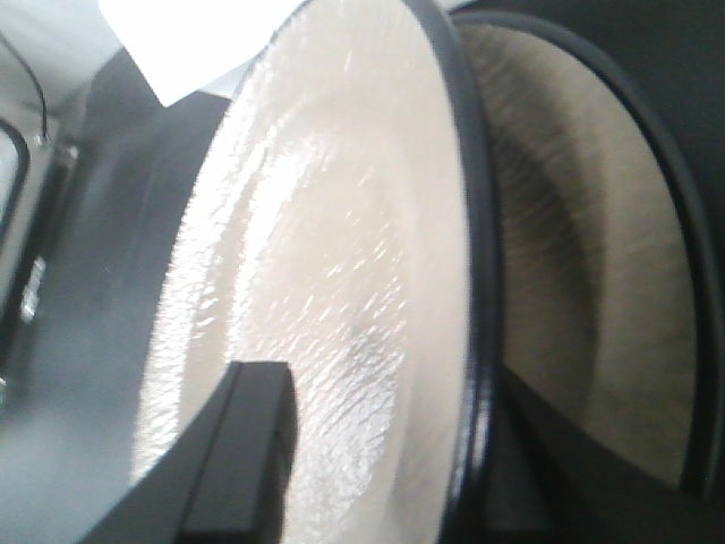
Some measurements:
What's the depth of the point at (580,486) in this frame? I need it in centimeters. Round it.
7
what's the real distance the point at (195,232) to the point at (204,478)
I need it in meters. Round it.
0.19
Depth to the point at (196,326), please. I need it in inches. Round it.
10
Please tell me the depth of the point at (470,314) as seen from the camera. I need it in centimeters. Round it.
9
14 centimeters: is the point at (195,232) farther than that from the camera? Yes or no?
Yes.
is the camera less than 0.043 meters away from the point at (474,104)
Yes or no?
No.
